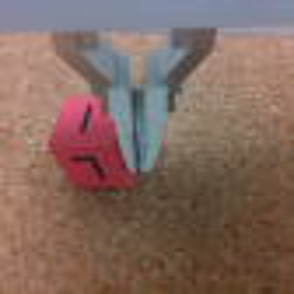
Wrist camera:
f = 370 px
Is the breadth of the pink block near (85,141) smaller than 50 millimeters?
yep
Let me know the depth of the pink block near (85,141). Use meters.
Its depth is about 0.165 meters.
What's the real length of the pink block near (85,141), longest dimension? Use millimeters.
About 47 millimeters.
